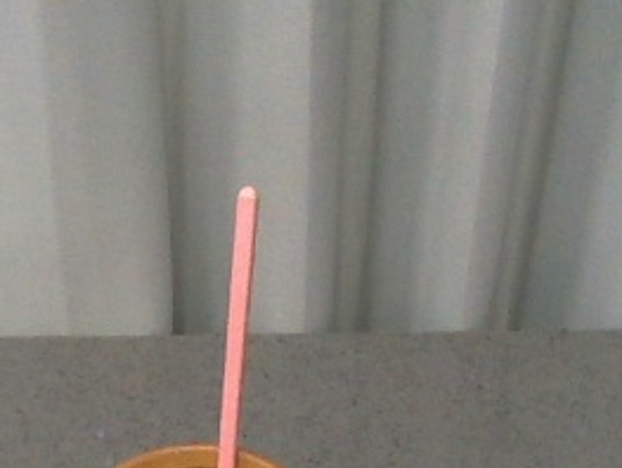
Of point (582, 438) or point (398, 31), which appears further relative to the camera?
point (398, 31)

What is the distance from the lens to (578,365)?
638mm

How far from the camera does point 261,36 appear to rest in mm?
578

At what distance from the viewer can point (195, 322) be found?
68.4cm

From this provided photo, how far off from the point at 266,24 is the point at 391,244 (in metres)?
0.19

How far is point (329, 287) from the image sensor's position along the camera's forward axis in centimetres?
67.0

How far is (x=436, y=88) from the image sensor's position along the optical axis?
2.048 ft

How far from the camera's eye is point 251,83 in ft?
1.95

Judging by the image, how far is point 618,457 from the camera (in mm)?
551

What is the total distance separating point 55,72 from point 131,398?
0.667ft

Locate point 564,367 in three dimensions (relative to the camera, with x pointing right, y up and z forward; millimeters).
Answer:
(166, -89, 634)

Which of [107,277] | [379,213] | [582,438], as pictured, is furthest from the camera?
[379,213]

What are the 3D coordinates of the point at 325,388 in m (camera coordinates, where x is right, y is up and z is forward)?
(0.008, -0.099, 0.598)

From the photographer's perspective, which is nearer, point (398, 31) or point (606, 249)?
point (398, 31)

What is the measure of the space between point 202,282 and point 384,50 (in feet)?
0.66

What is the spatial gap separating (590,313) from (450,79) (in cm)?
21.3

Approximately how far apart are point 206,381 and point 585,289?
0.945 ft

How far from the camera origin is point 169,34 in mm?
595

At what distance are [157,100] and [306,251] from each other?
140mm

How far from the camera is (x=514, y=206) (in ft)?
2.25

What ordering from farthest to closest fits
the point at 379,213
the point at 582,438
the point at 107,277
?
the point at 379,213 → the point at 107,277 → the point at 582,438

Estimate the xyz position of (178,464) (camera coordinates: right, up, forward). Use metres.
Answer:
(-0.049, -0.085, 0.338)
